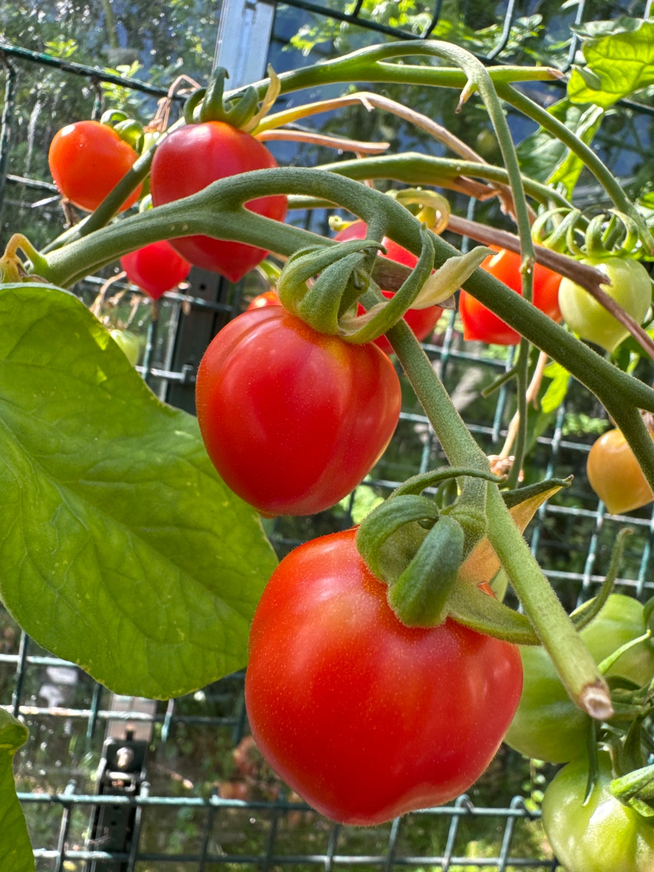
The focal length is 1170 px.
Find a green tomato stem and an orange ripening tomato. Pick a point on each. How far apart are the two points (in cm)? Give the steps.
Green tomato stem: at (546, 612), depth ≈ 16.6 cm
Orange ripening tomato: at (511, 278), depth ≈ 35.2 cm
Difference across the image ≈ 7.7 cm
Depth difference = 35.2 - 16.6 = 18.6 cm
Straight-line distance = √(difference across the image² + depth difference²) = √(7.7² + 18.6²) = 20.1 cm
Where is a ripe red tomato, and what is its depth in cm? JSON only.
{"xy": [370, 692], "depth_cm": 18.4}
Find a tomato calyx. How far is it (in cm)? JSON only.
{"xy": [356, 279], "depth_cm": 20.7}
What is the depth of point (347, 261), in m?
0.204
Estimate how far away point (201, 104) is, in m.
0.294
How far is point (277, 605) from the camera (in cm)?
19.4
